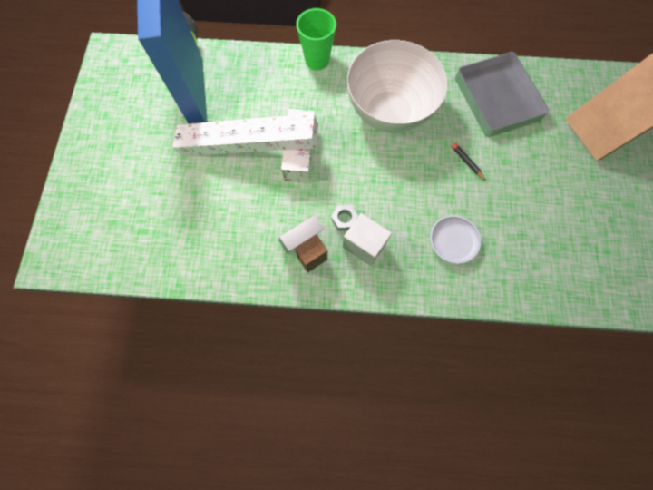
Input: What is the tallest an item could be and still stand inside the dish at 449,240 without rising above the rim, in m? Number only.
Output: 0.01
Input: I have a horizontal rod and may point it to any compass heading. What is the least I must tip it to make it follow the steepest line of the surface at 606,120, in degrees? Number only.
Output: 59
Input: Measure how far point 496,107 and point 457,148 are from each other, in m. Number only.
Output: 0.13
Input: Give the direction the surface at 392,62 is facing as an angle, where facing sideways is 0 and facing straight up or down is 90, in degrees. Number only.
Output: 27
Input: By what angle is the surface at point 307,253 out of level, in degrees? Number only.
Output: 0
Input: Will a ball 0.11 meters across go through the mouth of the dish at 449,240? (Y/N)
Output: N.
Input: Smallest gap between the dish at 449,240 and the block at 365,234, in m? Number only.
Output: 0.07
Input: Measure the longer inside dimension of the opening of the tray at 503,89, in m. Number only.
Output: 0.14
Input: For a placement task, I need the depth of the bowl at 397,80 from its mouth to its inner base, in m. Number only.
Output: 0.08
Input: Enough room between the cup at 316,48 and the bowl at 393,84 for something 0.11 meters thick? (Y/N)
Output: N.
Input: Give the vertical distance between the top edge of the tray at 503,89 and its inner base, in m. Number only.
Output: 0.02
